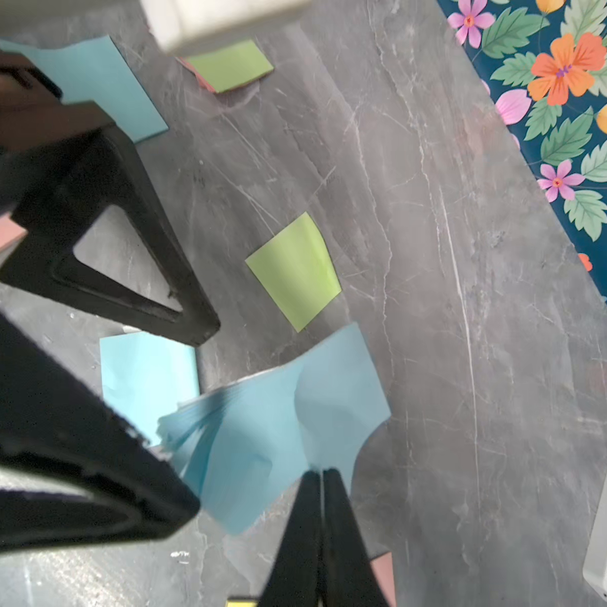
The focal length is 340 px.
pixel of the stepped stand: Not in view.
green page visible: Yes.
